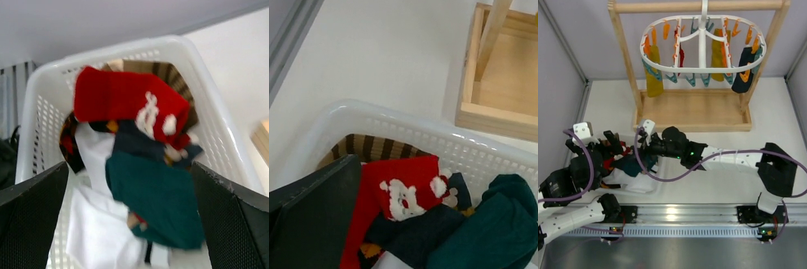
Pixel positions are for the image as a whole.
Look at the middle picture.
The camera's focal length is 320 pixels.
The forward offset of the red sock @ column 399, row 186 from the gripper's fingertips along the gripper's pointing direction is 9.1 cm.
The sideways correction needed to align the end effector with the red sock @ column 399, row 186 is 5.6 cm to the left.
